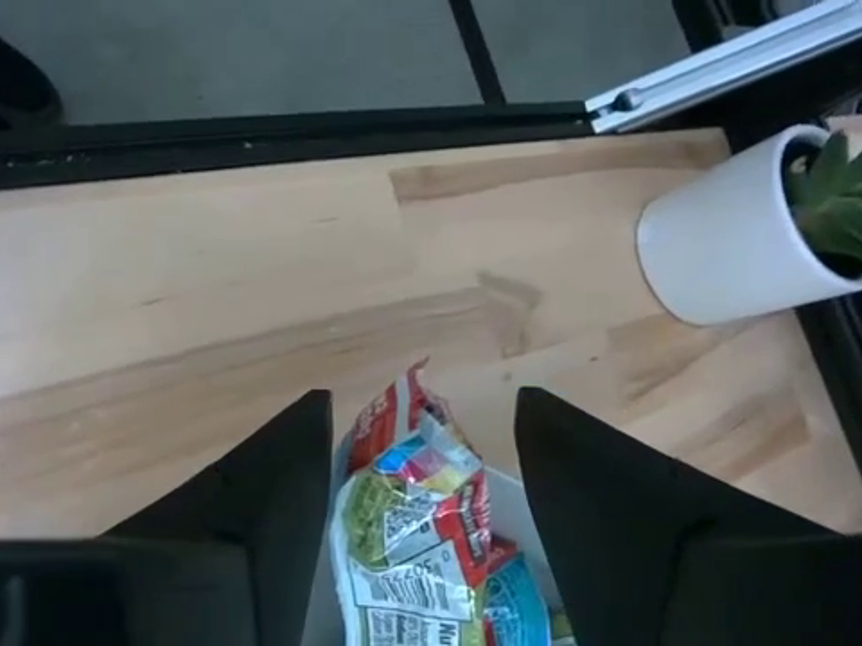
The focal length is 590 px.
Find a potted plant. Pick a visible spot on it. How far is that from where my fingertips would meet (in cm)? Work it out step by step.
Where the fingertips would meet: pixel (437, 420), depth ≈ 10.9 cm
Potted plant: pixel (765, 239), depth ≈ 23.7 cm
Ahead = object depth − fingertip depth = 23.7 − 10.9 = 12.8 cm
Right of the fingertips ≈ 14.7 cm
Down from the fingertips ≈ -5.2 cm
Straight-line distance = √(ahead² + right² + down²) = √(12.8² + 14.7² + (-5.2)²) = 20.2 cm
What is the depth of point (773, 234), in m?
0.234
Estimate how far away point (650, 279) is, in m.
0.290
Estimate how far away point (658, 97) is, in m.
0.296
